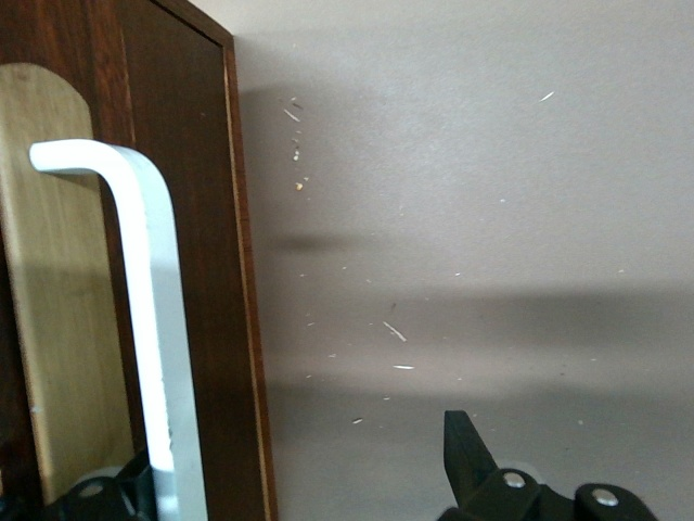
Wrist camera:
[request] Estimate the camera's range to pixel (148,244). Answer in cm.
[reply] 11.0cm
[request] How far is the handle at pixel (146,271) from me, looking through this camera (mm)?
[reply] 110mm
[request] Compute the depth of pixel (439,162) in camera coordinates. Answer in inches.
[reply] 9.1in
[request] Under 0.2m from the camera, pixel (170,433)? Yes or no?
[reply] Yes
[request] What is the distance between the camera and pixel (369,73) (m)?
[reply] 0.235m
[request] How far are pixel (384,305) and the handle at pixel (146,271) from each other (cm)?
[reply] 16.0cm
